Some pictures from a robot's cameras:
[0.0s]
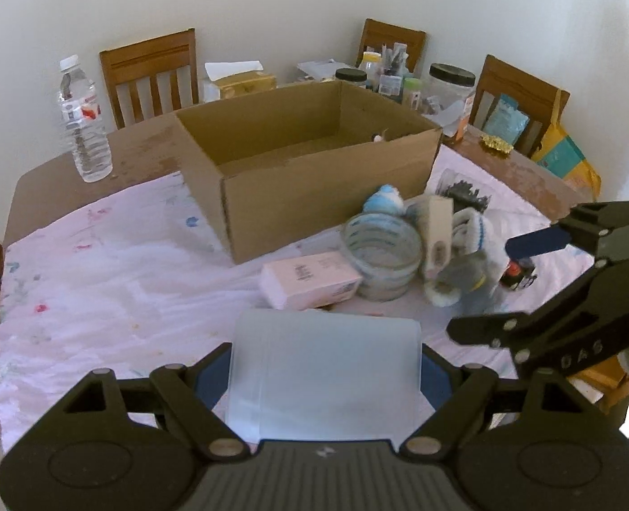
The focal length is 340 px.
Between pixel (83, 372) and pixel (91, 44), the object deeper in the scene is pixel (91, 44).
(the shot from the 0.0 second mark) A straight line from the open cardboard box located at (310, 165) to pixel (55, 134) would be 1291 millimeters long.
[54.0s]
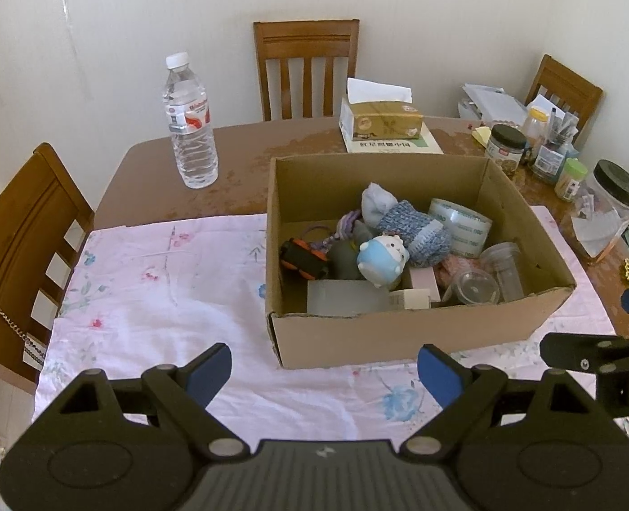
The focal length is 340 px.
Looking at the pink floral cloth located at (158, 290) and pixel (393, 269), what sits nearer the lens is pixel (393, 269).
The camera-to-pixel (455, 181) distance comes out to 419 millimeters.
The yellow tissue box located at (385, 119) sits 545 millimeters from the camera.
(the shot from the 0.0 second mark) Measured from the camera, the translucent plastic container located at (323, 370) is 127 millimeters away.
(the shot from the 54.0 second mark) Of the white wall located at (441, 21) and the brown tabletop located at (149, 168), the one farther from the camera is the white wall.
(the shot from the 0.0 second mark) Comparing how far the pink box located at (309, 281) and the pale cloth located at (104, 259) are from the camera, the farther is the pale cloth.
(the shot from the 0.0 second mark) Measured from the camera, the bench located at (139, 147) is 556 millimeters away.
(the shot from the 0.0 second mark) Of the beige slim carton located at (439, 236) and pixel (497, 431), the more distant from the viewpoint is the beige slim carton located at (439, 236).
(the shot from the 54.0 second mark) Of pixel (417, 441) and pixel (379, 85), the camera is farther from pixel (379, 85).
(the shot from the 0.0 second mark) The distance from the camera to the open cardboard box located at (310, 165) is 310 millimeters.
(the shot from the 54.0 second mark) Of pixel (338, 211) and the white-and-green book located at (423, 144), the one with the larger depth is the white-and-green book located at (423, 144).
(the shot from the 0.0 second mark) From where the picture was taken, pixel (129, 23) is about 903 millimeters away.
